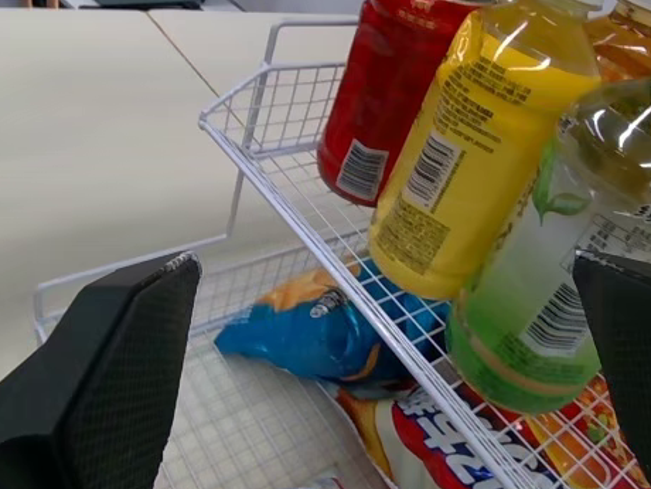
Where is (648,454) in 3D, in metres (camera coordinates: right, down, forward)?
(0.048, 0.031, 0.080)

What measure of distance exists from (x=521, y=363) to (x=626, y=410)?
130 millimetres

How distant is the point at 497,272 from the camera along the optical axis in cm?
20.8

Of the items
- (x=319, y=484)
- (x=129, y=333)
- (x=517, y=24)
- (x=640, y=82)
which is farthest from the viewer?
(x=319, y=484)

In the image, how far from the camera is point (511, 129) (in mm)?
206

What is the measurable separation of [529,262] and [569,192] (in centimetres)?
3.1

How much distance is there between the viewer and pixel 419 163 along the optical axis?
9.24 inches

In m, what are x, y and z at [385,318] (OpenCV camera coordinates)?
(0.024, 0.029, 0.219)

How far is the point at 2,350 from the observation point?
340mm

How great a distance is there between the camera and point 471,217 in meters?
0.24

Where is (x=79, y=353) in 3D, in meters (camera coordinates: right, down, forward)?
(-0.029, 0.013, 0.066)

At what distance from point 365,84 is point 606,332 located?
201 millimetres

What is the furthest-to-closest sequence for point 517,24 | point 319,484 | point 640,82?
1. point 319,484
2. point 517,24
3. point 640,82

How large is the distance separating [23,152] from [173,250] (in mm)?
169

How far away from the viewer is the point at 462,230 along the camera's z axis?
241 millimetres

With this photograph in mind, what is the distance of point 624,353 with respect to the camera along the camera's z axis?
0.281 ft

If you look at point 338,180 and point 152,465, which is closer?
point 152,465

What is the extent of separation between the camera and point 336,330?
0.953ft

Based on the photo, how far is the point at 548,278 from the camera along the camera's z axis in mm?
188

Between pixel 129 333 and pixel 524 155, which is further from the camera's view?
pixel 524 155

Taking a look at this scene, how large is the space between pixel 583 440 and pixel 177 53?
1.980 ft
